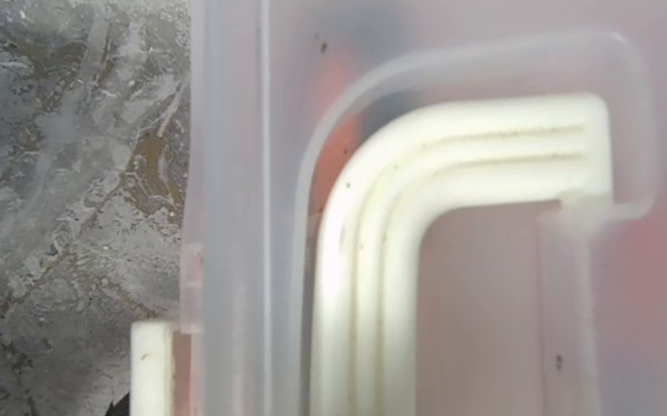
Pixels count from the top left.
Query: Looking at this photo, would you say the surface at <301, 220> is nearer to the camera than the surface at <122, 359>?
Result: yes
Query: Can you tell how far the surface at <73, 115> is from the camera? (in centimetres) Leave out the unit.
Result: 22.1
Query: At what distance from the camera does the surface at <157, 277> appear? (in centimetres) Leave out the unit.
Result: 21.4
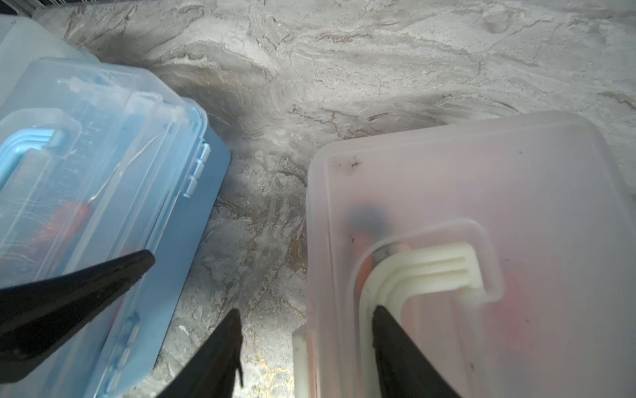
Query: Looking at this photo, would you say the surface at <372, 372> is nearer to the camera than the surface at <380, 25>?
Result: yes
Query: Can you tell how far the surface at <322, 28> is from the camera? (in centimetres) Leave out the unit.
Result: 30.4
Query: At what distance from the camera does the surface at <74, 137> appear? (in centimetres) Leave out the unit.
Result: 17.1
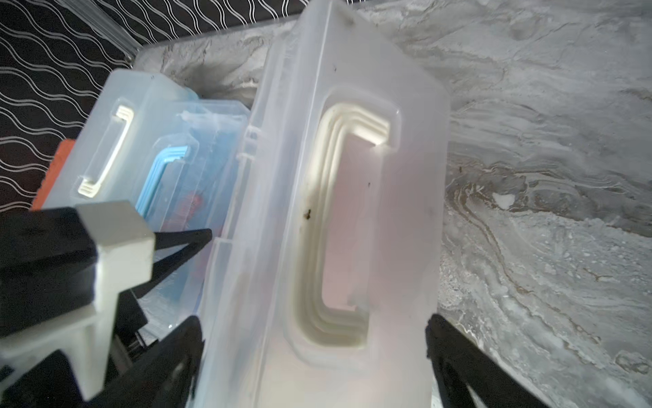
Query: Looking at this photo, would you say the surface at <522, 192> is nearer to the camera than the surface at <152, 52>?
Result: yes
Query: Can you tell how far the surface at <535, 247> is from the camera? (in centimetres) Leave out the unit.
Result: 24.5
Query: At what distance from the camera does the surface at <71, 72> appear? (in centimetres) Leave out the unit.
Result: 58.2
